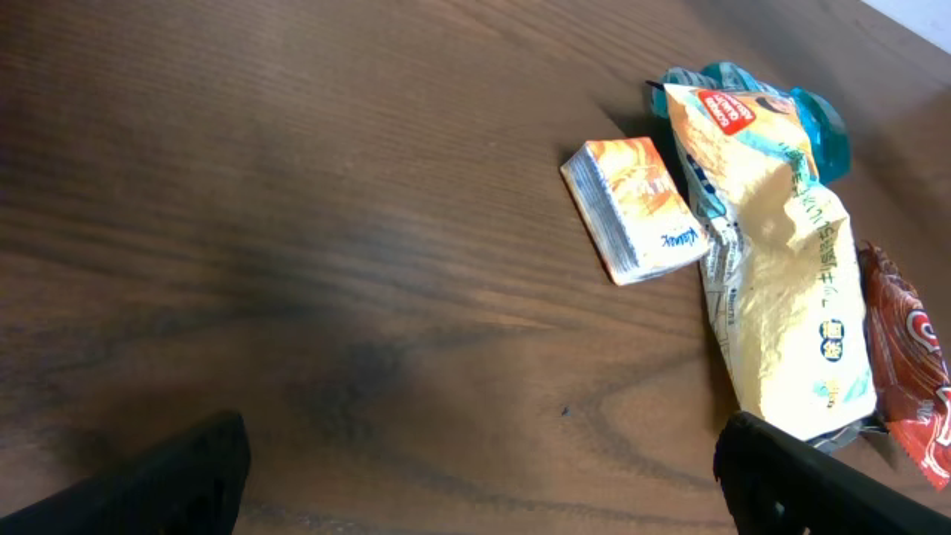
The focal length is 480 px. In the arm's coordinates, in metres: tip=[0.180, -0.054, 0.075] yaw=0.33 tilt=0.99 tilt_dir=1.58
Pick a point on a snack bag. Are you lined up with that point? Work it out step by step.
Snack bag: pixel (780, 266)
Where the gripper would land, going straight down: (368, 467)
Offset right in the picture ≈ 0.188 m
Offset up in the picture ≈ 0.097 m
Picture right, in the arm's axes = (cos(yaw), sin(yaw)) = (cos(0.33), sin(0.33)) = (0.946, 0.324)
Picture up, in the arm's axes = (-sin(yaw), cos(yaw)) = (-0.324, 0.946)
Move = offset right × picture right + offset up × picture up = 0.188 × (0.946, 0.324) + 0.097 × (-0.324, 0.946) = (0.146, 0.153) m
Goal = tip + move = (0.180, -0.054) + (0.146, 0.153) = (0.326, 0.099) m
Length of the move = √(0.146² + 0.153²) = 0.211 m
Lined up (within 0.02 m)? 0.211 ≥ 0.02, so no
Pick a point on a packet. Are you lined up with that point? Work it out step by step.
Packet: pixel (910, 369)
Where the gripper would land, going straight down: (368, 467)
Offset right in the picture ≈ 0.318 m
Offset up in the picture ≈ 0.064 m
Picture right, in the arm's axes = (cos(yaw), sin(yaw)) = (cos(0.33), sin(0.33)) = (0.946, 0.324)
Picture up, in the arm's axes = (-sin(yaw), cos(yaw)) = (-0.324, 0.946)
Move = offset right × picture right + offset up × picture up = 0.318 × (0.946, 0.324) + 0.064 × (-0.324, 0.946) = (0.280, 0.164) m
Goal = tip + move = (0.180, -0.054) + (0.280, 0.164) = (0.460, 0.110) m
Length of the move = √(0.280² + 0.164²) = 0.324 m
Lined up (within 0.02 m)? 0.324 ≥ 0.02, so no
